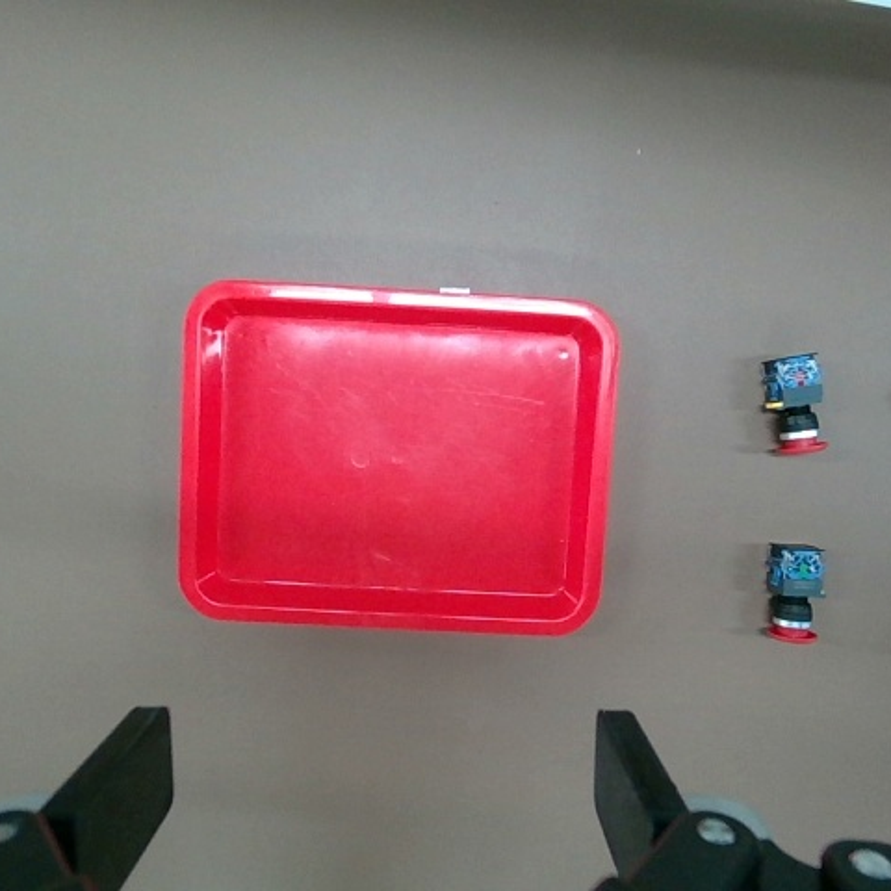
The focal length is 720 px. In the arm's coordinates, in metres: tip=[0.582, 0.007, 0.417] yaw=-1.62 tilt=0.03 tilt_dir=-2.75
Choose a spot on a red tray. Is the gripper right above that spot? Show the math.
Red tray: pixel (398, 450)
Where the gripper would land: (411, 468)
Gap right in the picture ≈ -0.011 m
Gap up in the picture ≈ 0.015 m
Picture right, in the arm's axes = (cos(yaw), sin(yaw)) = (cos(-1.62), sin(-1.62)) = (-0.049, -0.999)
Picture up, in the arm's axes = (-sin(yaw), cos(yaw)) = (0.999, -0.049)
Move = gap right × picture right + gap up × picture up = -0.011 × (-0.049, -0.999) + 0.015 × (0.999, -0.049) = (0.016, 0.010) m
Goal = tip + move = (0.582, 0.007) + (0.016, 0.010) = (0.598, 0.017) m
Distance to move = √(0.016² + 0.010²) = 0.019 m
Lined up (within 0.02 m)? 0.019 < 0.02, so yes
